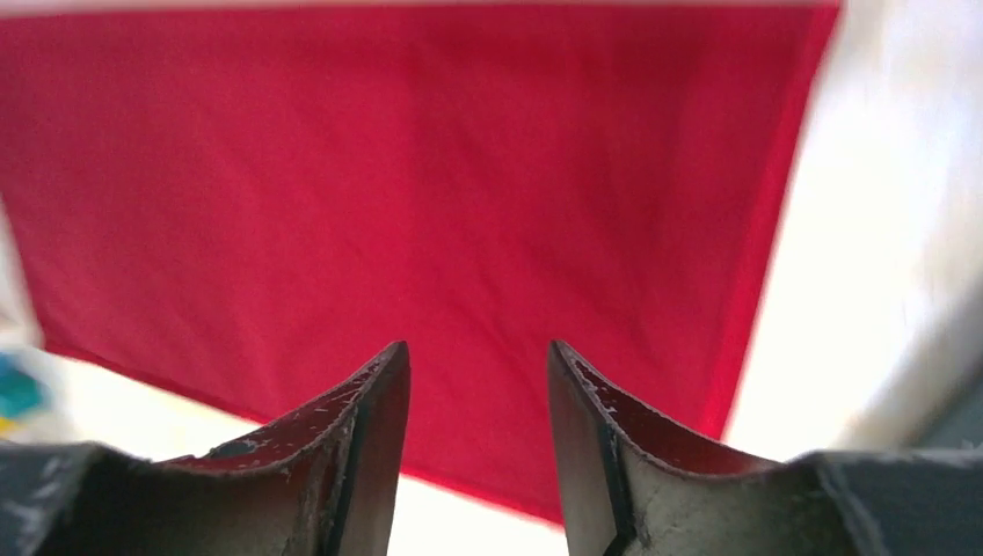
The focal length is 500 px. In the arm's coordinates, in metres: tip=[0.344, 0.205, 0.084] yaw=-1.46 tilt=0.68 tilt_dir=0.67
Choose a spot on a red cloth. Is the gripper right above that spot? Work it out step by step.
Red cloth: pixel (475, 180)
Where the gripper would land: (544, 286)
Error right in the picture: about -0.029 m
Error up in the picture: about 0.043 m
Picture right, in the arm's axes = (cos(yaw), sin(yaw)) = (cos(-1.46), sin(-1.46)) = (0.111, -0.994)
Picture up, in the arm's axes = (-sin(yaw), cos(yaw)) = (0.994, 0.111)
Move = error right * picture right + error up * picture up = -0.029 * (0.111, -0.994) + 0.043 * (0.994, 0.111) = (0.040, 0.034) m
Target = tip + move = (0.344, 0.205) + (0.040, 0.034) = (0.384, 0.239) m
Distance to move = sqrt(0.040^2 + 0.034^2) = 0.052 m
Lined up (within 0.02 m)? 0.052 >= 0.02, so no
